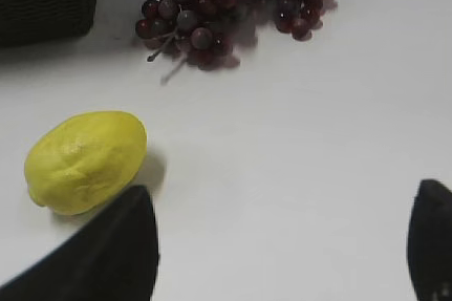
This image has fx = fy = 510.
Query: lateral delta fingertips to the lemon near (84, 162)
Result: Left 13.1 centimetres.
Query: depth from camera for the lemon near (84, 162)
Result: 34.2 centimetres.
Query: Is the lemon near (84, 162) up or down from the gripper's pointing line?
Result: Down.
